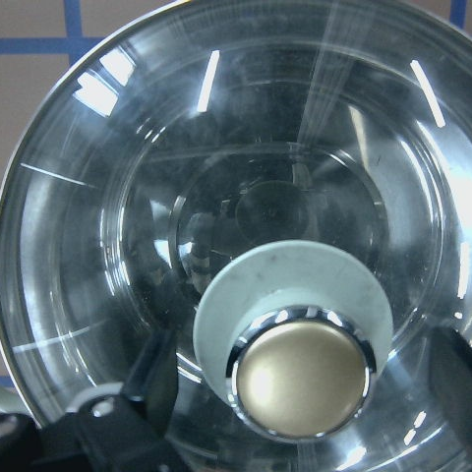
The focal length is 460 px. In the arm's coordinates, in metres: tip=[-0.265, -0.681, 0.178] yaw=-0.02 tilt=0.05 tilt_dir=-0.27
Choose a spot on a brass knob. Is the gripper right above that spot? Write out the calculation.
Brass knob: at (307, 378)
Spot straight below the gripper: (302, 346)
Offset right in the picture ≈ -0.001 m
Offset up in the picture ≈ 0.001 m
Picture right, in the arm's axes = (cos(yaw), sin(yaw)) = (cos(-0.02), sin(-0.02)) = (1.000, -0.020)
Picture up, in the arm's axes = (-sin(yaw), cos(yaw)) = (0.020, 1.000)
Move = offset right × picture right + offset up × picture up = -0.001 × (1.000, -0.020) + 0.001 × (0.020, 1.000) = (-0.001, 0.001) m
New position = tip + move = (-0.265, -0.681) + (-0.001, 0.001) = (-0.266, -0.680) m
Length of the move = √((-0.001)² + 0.001²) = 0.001 m
Lined up (within 0.02 m)? 0.001 < 0.02, so yes
